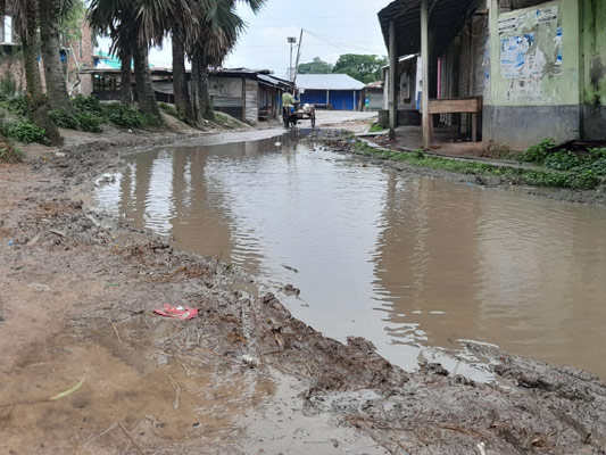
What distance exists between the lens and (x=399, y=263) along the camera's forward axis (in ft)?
17.6

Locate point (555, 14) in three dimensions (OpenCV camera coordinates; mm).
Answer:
(4310, -3642, 11120)

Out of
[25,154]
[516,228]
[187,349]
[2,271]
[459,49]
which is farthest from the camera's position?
[459,49]

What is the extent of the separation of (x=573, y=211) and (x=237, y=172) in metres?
5.97

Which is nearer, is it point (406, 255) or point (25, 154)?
point (406, 255)

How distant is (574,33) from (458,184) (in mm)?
3514

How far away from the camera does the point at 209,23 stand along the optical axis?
26143mm

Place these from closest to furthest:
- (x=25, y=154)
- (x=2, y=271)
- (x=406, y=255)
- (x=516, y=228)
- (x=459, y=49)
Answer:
(x=2, y=271) < (x=406, y=255) < (x=516, y=228) < (x=25, y=154) < (x=459, y=49)

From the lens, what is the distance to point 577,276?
16.2ft

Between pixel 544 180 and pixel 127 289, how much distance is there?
271 inches

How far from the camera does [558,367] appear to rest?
3.26m

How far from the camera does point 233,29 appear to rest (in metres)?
27.3

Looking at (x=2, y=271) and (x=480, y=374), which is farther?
(x=2, y=271)

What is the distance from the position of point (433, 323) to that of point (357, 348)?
0.74m

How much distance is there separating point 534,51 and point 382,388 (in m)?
10.2

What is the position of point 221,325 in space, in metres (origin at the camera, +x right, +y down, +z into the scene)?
(-0.44, 0.53, 3.57)

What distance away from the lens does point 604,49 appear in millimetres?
10533

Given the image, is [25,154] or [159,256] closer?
[159,256]

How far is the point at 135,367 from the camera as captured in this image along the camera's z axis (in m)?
3.01

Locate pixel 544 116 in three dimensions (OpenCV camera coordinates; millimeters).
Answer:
(4224, -1943, 11421)

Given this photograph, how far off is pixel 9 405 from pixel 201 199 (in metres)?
5.97

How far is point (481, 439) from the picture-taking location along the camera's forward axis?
2.45m

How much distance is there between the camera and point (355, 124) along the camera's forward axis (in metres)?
36.7
